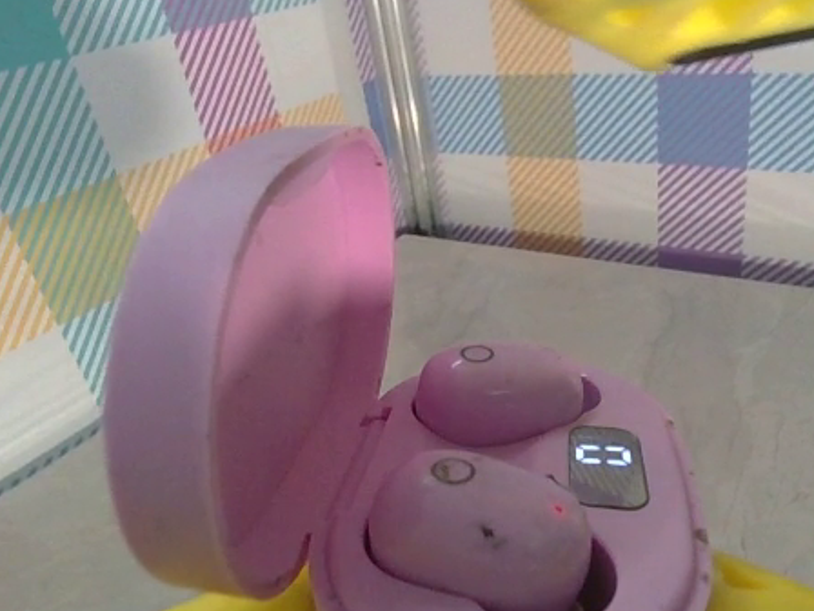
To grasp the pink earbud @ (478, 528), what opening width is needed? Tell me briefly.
It's about 1.3 cm across.

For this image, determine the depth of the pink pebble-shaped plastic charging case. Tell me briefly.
7.2 cm from the camera.

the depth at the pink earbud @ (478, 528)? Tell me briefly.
About 6.2 cm.

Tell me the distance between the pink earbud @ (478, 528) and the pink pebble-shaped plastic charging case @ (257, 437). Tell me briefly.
It comes to 2.6 cm.

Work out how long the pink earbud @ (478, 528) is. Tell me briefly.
About 2.0 cm.

